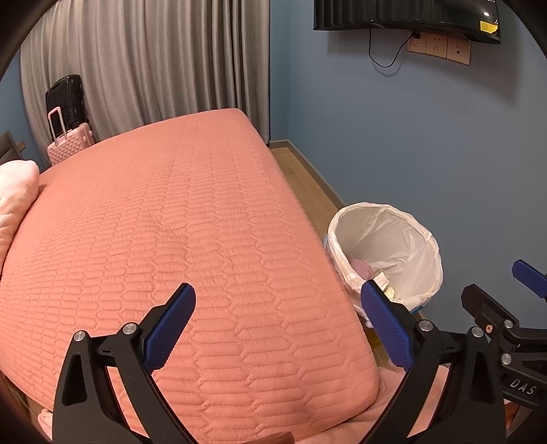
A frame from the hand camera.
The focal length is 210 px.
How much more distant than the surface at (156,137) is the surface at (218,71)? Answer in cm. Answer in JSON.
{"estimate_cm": 39.3}

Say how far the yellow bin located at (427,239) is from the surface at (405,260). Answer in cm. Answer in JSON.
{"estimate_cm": 8.6}

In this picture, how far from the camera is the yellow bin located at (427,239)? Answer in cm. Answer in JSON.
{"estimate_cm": 35.9}

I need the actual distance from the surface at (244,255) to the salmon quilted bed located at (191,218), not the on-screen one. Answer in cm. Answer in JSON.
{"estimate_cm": 15.1}

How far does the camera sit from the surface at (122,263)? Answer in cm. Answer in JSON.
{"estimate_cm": 31.6}

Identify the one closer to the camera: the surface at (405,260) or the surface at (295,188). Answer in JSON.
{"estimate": "surface at (405,260)"}

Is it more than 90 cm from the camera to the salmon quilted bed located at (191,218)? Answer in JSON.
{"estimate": false}

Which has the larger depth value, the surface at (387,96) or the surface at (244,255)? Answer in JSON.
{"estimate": "surface at (387,96)"}

